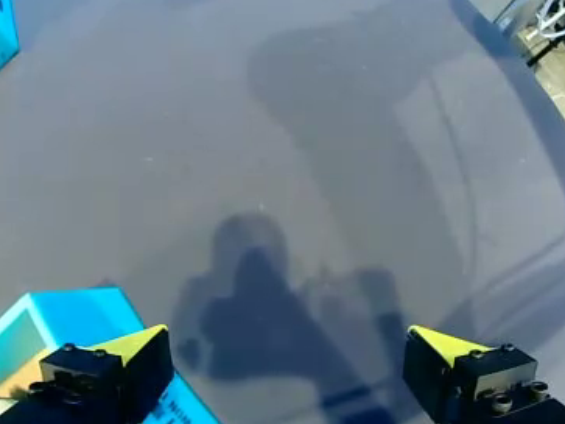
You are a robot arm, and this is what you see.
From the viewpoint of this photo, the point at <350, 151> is thirty-four centimetres away.
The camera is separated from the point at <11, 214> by thirty-one centimetres.
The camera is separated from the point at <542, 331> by thirty-one centimetres.
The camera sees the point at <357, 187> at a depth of thirty-three centimetres.
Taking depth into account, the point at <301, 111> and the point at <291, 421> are thirty-three centimetres apart.
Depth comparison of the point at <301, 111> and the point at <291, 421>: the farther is the point at <301, 111>.
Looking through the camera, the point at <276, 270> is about thirty-one centimetres away.
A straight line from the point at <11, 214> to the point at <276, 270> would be thirty-three centimetres long.
